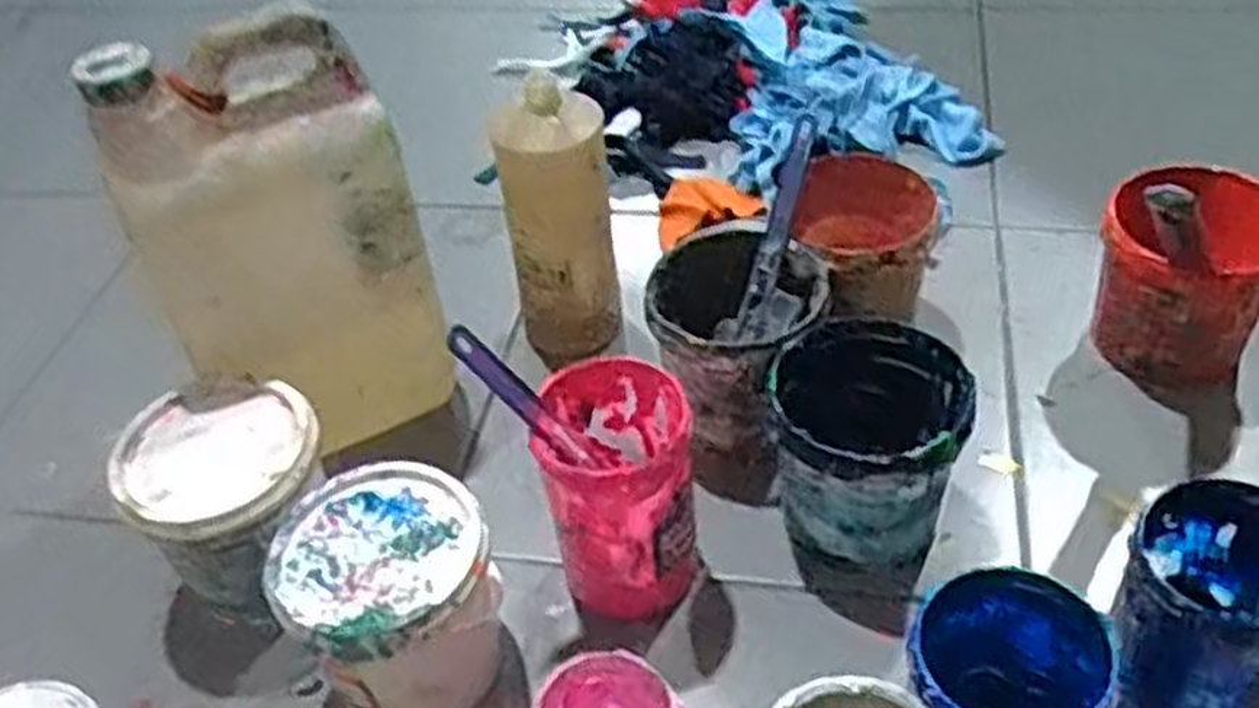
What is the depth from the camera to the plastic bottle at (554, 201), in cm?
87.7
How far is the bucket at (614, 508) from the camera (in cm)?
74.2
